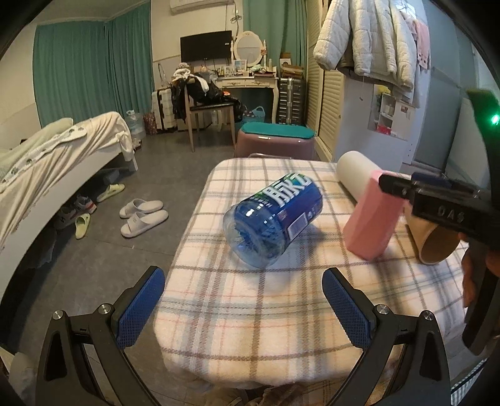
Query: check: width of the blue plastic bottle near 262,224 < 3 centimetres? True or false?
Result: False.
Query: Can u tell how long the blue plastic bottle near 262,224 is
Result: 12.0 centimetres.
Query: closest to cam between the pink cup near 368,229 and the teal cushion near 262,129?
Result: The pink cup.
